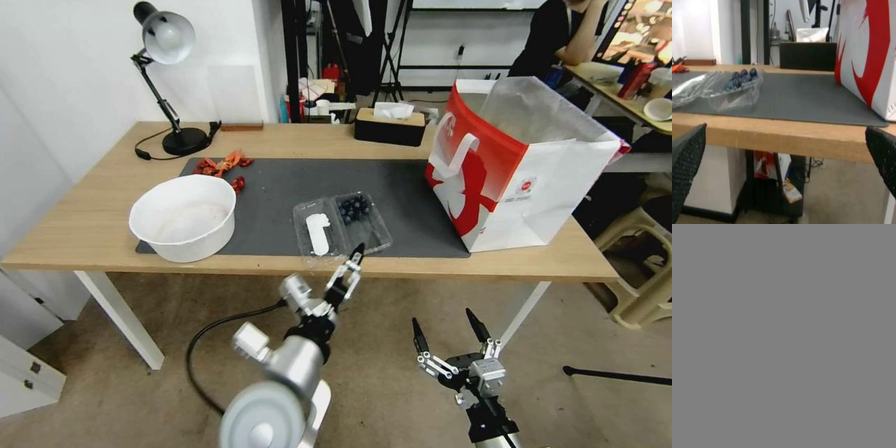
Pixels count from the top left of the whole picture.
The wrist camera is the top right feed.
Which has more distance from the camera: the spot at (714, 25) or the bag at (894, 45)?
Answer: The spot at (714, 25) is more distant.
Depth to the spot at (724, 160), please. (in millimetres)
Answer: Maybe 1094mm.
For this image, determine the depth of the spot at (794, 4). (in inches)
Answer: The spot at (794, 4) sits about 107.1in away.
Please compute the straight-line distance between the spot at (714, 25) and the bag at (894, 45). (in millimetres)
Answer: Around 822mm, point to point.
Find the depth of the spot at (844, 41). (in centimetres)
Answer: The spot at (844, 41) sits about 43.5cm away.
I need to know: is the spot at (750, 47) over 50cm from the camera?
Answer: yes
